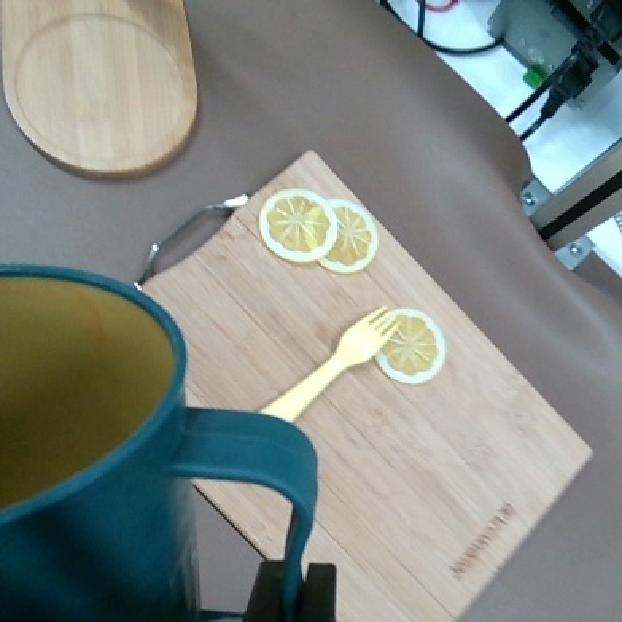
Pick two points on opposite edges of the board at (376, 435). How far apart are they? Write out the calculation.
Actual size ≈ 32.4 cm
Opposite edges: (200, 246), (499, 568)
Apparent size = √((499 − 200)² + (568 − 246)²) = 439 px
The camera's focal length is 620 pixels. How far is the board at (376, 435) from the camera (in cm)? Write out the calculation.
Distance from the camera = focal length × actual size ÷ apparent size = 620 × 32.4 ÷ 439 = 45.8 cm
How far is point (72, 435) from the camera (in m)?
0.16
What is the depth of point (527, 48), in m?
0.56
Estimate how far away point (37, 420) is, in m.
0.15
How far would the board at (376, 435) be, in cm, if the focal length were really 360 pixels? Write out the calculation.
Distance from the camera = focal length × actual size ÷ apparent size = 360 × 32.4 ÷ 439 = 26.6 cm
